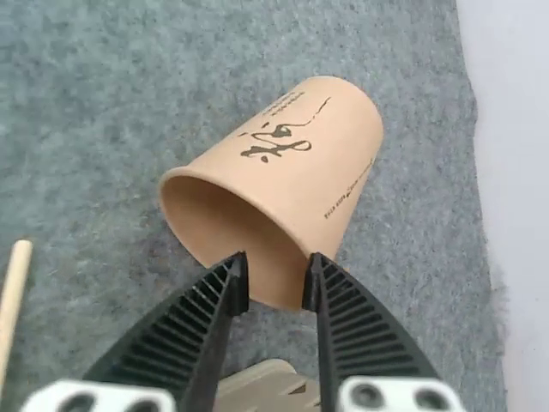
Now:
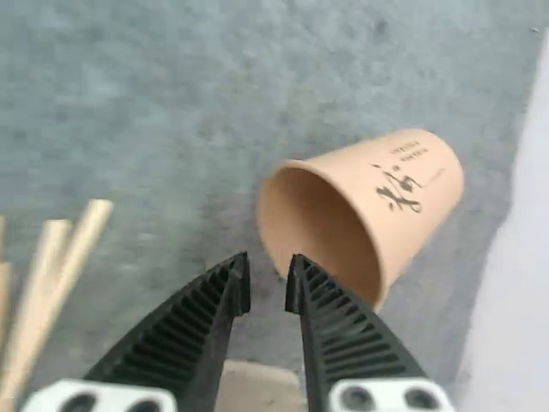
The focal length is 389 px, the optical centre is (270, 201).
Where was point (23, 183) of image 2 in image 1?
out of view
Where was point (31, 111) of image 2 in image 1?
out of view
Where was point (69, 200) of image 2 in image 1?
out of view
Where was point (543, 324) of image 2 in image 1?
out of view
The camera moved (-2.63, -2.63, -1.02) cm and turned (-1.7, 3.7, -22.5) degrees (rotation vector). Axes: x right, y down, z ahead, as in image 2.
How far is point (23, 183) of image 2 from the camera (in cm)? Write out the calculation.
Match in image 1: out of view, so can't triangulate
Estimated depth ~ 14.3 cm
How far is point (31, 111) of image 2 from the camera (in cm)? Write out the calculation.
Match in image 1: out of view, so can't triangulate
Estimated depth ~ 14.0 cm
